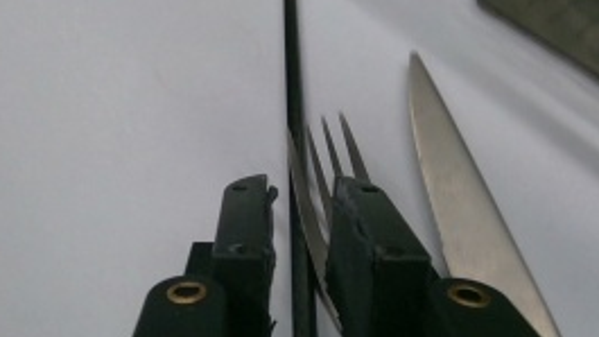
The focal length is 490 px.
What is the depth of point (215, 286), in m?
0.069
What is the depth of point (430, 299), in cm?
6.7
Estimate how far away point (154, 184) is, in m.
0.155
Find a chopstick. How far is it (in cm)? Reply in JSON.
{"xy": [290, 44], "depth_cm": 17.9}
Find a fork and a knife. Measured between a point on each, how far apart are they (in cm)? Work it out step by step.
Fork: pixel (317, 166), depth ≈ 15.1 cm
Knife: pixel (450, 166), depth ≈ 14.7 cm
Offset in the image plane ≈ 4.0 cm
Depth offset = 15.1 - 14.7 = 0.4 cm
Straight-line distance = sqrt(offset in the image plane^2 + depth offset^2) = sqrt(4.0^2 + 0.4^2) = 4.0 cm
